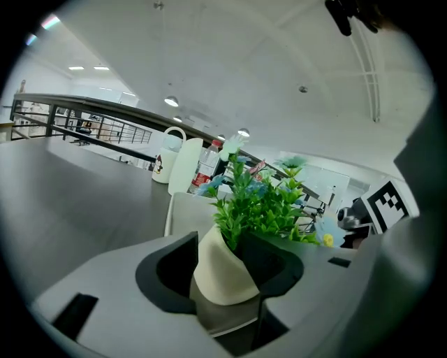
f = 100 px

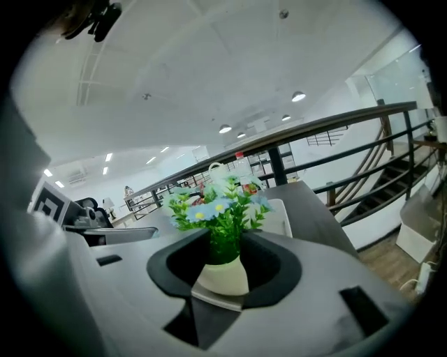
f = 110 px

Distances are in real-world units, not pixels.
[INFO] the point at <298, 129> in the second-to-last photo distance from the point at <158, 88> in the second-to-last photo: 5.38 meters.
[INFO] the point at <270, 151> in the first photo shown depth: 4.06 meters.
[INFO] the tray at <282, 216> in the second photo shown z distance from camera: 0.27 meters.
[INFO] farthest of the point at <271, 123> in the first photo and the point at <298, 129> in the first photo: The point at <271, 123> in the first photo.
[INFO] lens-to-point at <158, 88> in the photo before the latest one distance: 3.00 meters.
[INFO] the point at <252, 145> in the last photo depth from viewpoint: 0.60 meters.
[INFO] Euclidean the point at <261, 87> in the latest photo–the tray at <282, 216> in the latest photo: 4.88 meters.
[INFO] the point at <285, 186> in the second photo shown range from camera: 0.47 meters.
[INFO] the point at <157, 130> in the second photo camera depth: 2.84 meters.
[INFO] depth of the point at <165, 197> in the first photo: 0.29 meters.
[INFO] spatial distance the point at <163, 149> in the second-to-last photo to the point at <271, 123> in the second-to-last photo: 4.77 meters.
